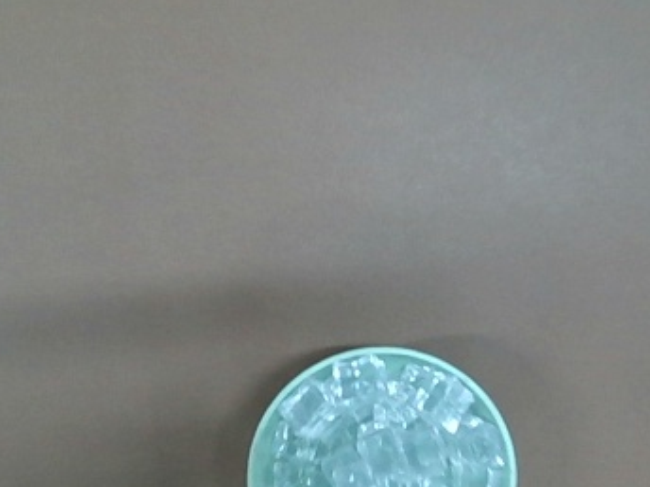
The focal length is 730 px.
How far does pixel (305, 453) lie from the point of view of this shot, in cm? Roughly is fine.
37 centimeters

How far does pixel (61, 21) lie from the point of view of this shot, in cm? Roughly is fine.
41 centimeters

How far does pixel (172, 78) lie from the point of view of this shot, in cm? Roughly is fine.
41 centimeters

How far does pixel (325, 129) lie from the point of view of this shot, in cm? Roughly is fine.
40 centimeters

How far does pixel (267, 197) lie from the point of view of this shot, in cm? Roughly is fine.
41 centimeters

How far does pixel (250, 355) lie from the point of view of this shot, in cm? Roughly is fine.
41 centimeters

